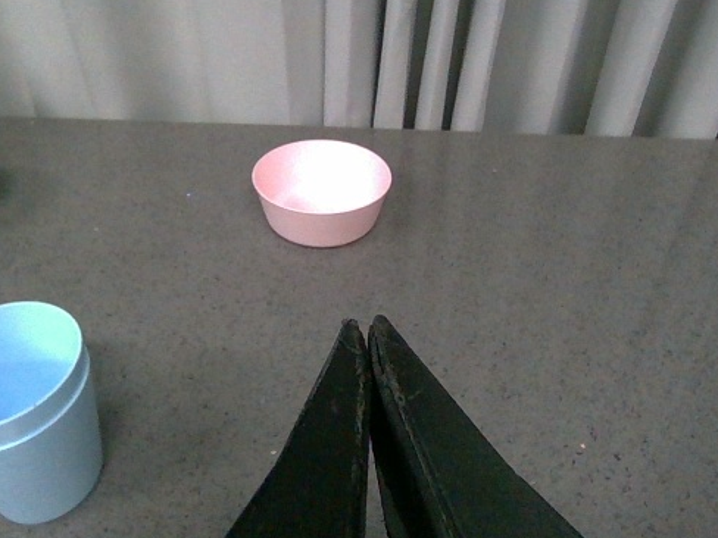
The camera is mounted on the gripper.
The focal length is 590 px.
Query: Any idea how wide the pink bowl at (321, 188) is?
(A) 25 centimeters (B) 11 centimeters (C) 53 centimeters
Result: B
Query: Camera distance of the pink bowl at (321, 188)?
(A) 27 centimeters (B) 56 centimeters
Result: B
